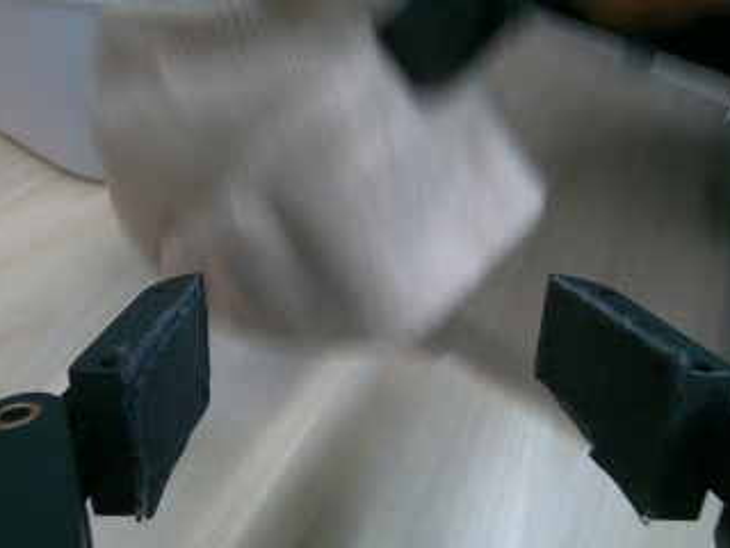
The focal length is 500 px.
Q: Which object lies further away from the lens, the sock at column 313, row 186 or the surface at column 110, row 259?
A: the surface at column 110, row 259
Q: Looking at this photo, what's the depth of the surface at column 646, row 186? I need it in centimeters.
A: about 27.4 centimeters
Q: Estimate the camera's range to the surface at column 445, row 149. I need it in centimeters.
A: about 9.1 centimeters
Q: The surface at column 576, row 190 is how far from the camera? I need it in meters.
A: about 0.259 meters
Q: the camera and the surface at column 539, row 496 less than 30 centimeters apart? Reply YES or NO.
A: YES
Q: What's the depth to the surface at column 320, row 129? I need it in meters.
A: about 0.083 meters
